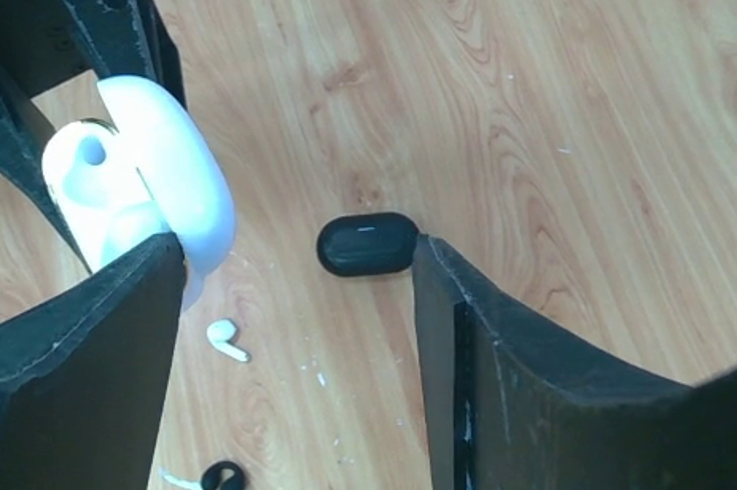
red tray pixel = no red tray visible
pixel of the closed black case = column 368, row 244
